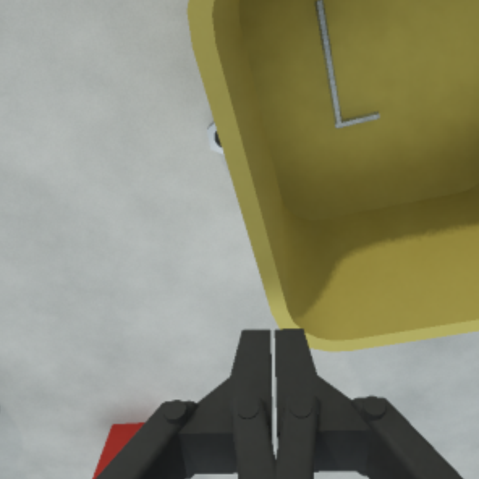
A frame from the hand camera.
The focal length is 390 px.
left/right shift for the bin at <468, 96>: 3.4 inches to the right.
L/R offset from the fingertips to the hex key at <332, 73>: 1.0 inches to the right.
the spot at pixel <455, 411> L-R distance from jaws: 5.3 inches to the right.
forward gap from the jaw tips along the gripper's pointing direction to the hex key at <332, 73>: 3.8 inches.
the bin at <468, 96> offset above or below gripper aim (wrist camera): 1.9 inches up.
